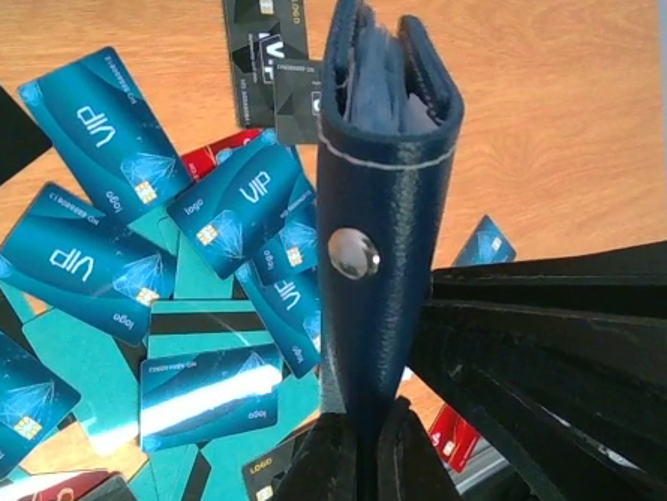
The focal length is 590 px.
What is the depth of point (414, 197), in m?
0.06
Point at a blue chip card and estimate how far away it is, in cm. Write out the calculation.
Pixel: (89, 104)
Endpoints: (64, 67), (154, 208)
Span in the image = √((154 − 64)² + (208 − 67)²) = 167 px
Physical span ≈ 8.4 cm
Distance from the camera = focal length × physical span / span in the image = 590 × 8.4 / 167 = 29.7 cm
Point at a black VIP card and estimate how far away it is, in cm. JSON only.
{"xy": [266, 21], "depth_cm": 36.1}
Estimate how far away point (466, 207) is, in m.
0.47
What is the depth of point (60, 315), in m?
0.30
